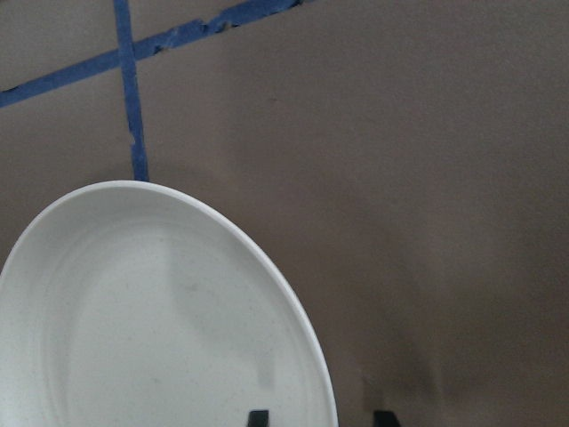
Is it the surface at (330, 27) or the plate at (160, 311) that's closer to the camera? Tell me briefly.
The surface at (330, 27) is nearer the lens.

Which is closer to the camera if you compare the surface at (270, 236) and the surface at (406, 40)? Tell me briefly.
That's the surface at (406, 40).

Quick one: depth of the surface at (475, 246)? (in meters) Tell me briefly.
0.16 metres.

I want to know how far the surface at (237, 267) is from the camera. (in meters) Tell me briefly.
Around 0.19 metres.

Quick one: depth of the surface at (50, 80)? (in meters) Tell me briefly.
That's 0.24 metres.

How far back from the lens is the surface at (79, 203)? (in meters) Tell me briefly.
0.20 metres from the camera.

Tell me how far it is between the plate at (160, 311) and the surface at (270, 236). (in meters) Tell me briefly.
It's about 0.07 metres.

